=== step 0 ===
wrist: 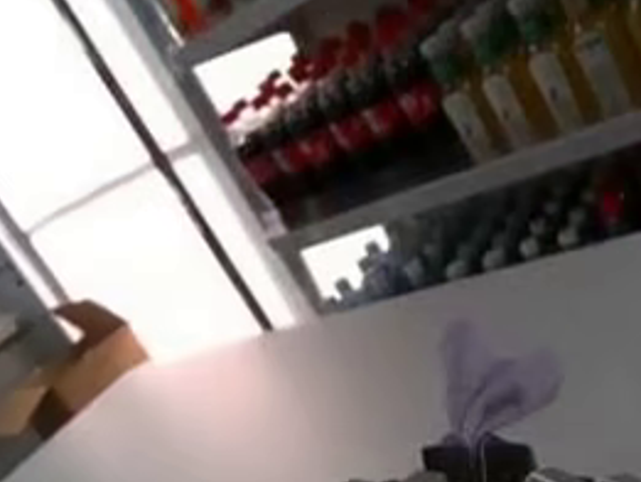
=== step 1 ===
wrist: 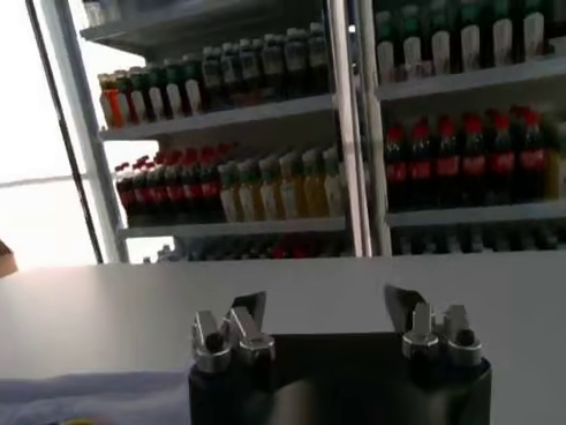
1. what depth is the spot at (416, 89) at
998 millimetres, roughly.
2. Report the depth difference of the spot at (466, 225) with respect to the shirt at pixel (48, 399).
Something like 791 millimetres.
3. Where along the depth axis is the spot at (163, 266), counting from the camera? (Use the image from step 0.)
About 2888 millimetres.
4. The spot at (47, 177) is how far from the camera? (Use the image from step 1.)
The depth is 2495 millimetres.
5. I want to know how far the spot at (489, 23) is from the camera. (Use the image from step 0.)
Close to 1094 millimetres.
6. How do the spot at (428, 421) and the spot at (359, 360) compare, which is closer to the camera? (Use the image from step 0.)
Pretty sure it's the spot at (428, 421).
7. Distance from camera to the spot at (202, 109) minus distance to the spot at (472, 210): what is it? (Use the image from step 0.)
The spot at (202, 109) sits 903 millimetres further back.
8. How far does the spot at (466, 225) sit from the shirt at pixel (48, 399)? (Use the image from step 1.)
It comes to 1162 millimetres.
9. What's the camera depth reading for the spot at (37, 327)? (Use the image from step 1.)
It's about 588 millimetres away.
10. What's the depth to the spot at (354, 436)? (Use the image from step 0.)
It's about 508 millimetres away.
